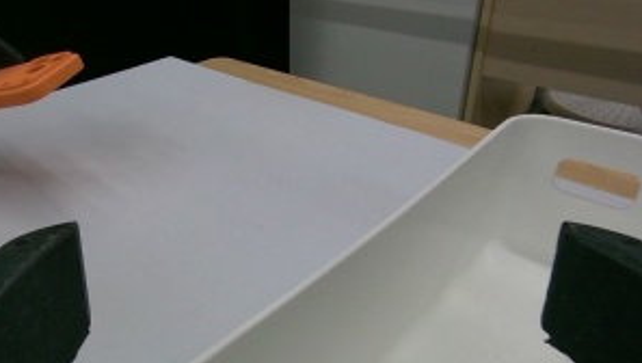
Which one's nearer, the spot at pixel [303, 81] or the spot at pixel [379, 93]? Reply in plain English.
Of the spot at pixel [379, 93] and the spot at pixel [303, 81], the one nearer the lens is the spot at pixel [303, 81].
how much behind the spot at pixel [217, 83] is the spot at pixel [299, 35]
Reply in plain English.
Subtracting the depth of the spot at pixel [217, 83] from that of the spot at pixel [299, 35] gives 124.7 centimetres.
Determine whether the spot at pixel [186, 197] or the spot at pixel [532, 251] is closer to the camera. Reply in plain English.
Between the spot at pixel [186, 197] and the spot at pixel [532, 251], the lens is nearest to the spot at pixel [532, 251].
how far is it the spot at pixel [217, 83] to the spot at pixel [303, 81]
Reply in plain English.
A string stretched from the spot at pixel [217, 83] to the spot at pixel [303, 81] would measure 12.8 centimetres.
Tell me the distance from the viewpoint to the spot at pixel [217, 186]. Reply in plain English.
The depth at the spot at pixel [217, 186] is 40.0 centimetres.
